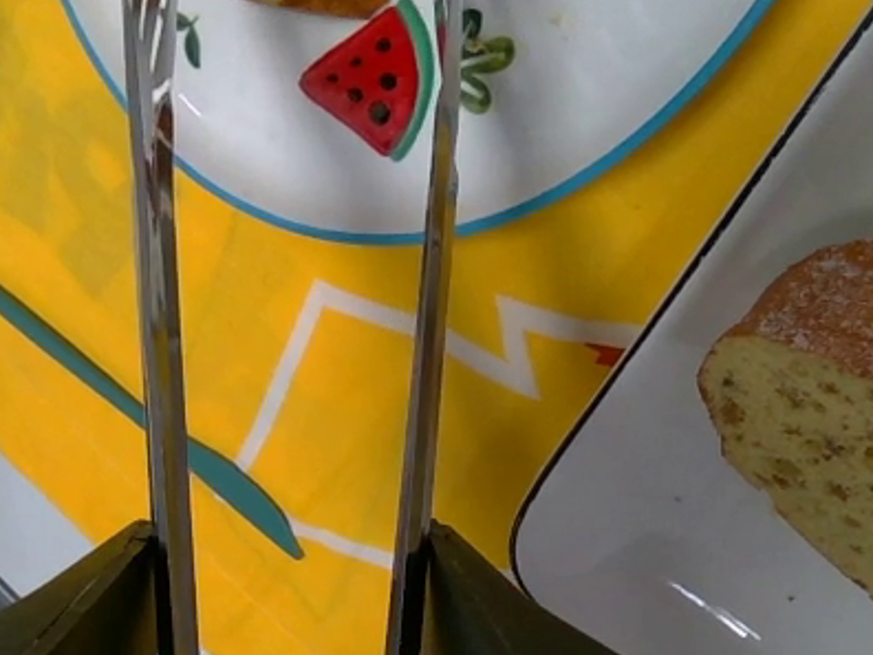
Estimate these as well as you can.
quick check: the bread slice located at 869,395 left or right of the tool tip right
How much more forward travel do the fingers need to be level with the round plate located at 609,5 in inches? 4 inches
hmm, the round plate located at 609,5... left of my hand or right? right
